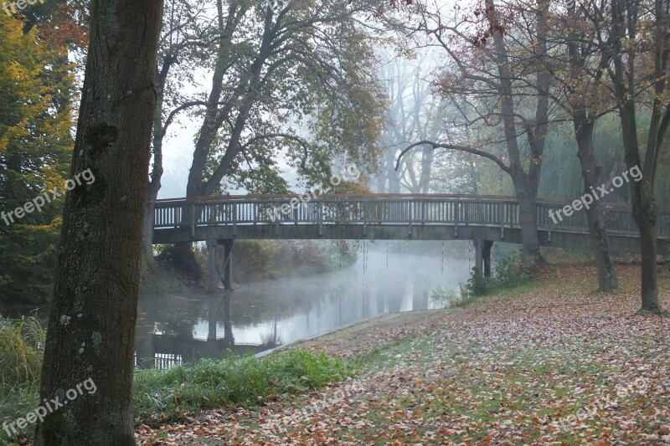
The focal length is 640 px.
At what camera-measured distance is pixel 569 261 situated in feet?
79.4

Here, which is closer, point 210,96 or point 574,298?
point 574,298

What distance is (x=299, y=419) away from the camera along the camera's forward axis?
20.4ft

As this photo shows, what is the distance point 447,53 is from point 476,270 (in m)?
6.89

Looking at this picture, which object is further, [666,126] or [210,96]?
[210,96]

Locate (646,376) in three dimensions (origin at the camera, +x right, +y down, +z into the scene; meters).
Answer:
(3.31, 1.64, 6.77)

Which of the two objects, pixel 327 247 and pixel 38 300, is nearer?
pixel 38 300

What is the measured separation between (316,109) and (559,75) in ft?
42.1

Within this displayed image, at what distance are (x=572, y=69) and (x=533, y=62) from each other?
0.84m

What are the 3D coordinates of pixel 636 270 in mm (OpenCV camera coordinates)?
(9628, 1527, 20328)

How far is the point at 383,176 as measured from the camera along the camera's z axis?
52312 millimetres

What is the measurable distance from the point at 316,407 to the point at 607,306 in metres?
9.67

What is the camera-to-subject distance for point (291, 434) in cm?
570

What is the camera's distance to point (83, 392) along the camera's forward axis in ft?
13.1

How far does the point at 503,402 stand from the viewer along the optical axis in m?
6.42

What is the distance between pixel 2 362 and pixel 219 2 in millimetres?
19413

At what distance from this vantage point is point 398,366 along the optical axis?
925 centimetres

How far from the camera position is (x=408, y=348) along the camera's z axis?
35.9 feet

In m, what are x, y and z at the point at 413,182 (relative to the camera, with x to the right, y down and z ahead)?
(6.21, -3.19, 50.38)

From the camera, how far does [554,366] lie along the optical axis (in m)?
7.98

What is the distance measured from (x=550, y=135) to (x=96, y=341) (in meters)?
25.6

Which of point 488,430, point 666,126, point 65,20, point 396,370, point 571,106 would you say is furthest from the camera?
point 65,20

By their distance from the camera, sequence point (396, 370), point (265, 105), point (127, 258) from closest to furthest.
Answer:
1. point (127, 258)
2. point (396, 370)
3. point (265, 105)
